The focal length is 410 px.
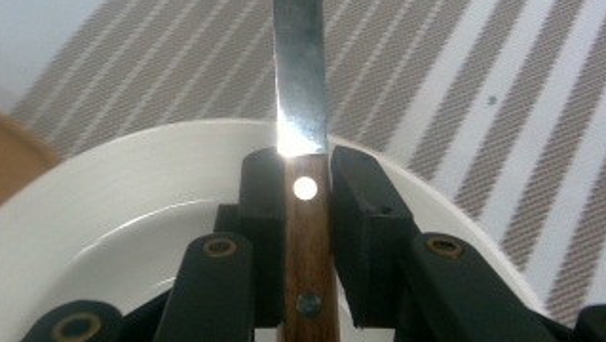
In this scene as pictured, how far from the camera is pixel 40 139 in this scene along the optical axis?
0.159m

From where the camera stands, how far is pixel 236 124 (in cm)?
13.9

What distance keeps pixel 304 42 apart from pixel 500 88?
0.414 feet

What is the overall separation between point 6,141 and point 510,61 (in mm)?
223

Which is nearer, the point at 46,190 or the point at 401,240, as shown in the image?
the point at 401,240

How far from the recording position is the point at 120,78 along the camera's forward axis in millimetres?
182

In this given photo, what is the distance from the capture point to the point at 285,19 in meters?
0.095

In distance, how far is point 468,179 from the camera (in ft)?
0.573

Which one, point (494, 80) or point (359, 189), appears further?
point (494, 80)

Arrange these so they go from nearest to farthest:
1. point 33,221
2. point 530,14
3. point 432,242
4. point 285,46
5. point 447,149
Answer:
point 432,242
point 285,46
point 33,221
point 447,149
point 530,14

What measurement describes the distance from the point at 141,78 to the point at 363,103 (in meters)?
0.101

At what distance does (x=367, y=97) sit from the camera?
7.24 inches

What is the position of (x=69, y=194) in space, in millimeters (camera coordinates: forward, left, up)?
(132, 78, -8)

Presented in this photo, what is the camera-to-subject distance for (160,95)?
0.592 feet

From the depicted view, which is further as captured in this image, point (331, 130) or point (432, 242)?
point (331, 130)

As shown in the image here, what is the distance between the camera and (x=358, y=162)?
0.094 m

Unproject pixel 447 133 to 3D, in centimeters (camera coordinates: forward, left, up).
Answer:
(18.0, -6.1, 1.6)

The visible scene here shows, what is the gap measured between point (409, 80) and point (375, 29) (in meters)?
0.030

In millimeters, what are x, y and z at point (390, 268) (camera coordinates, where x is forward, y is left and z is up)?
(77, -16, -18)

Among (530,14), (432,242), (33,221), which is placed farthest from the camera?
(530,14)

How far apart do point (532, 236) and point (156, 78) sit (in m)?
0.171

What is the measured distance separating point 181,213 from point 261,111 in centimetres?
6.3

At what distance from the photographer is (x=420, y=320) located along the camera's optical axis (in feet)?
0.233
